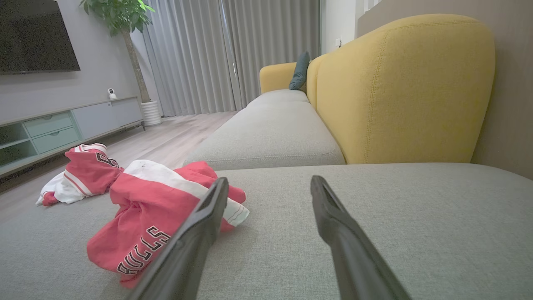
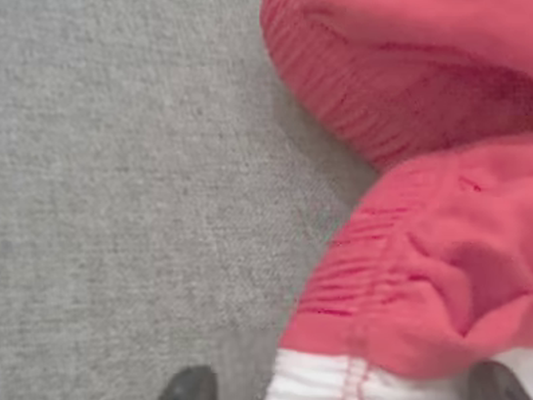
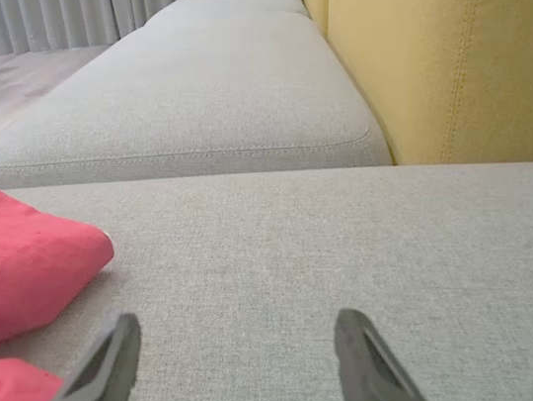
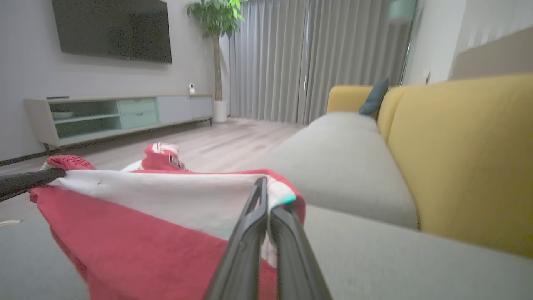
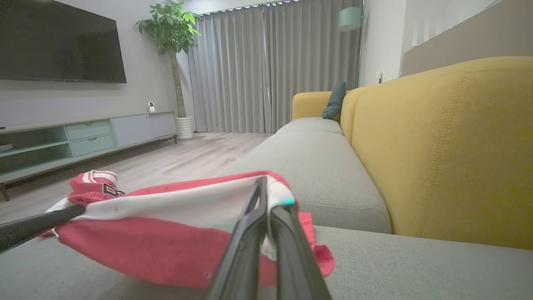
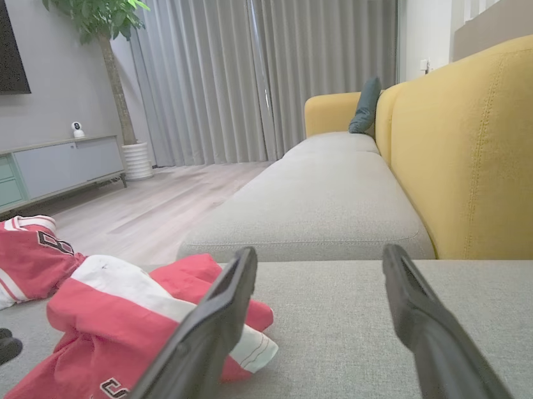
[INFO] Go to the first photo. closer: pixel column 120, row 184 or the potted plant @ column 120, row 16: Pixel column 120, row 184.
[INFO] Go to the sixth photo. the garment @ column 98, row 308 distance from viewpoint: 0.22 metres.
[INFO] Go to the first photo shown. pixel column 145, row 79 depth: 3.49 metres.
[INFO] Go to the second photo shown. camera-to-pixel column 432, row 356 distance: 0.09 metres.
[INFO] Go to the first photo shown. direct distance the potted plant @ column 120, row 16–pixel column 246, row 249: 3.79 metres.
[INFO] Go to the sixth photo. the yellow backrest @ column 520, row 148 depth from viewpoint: 0.43 metres.
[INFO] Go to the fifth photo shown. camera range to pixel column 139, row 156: 2.48 metres.
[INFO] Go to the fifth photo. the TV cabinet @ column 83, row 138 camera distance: 1.89 metres.
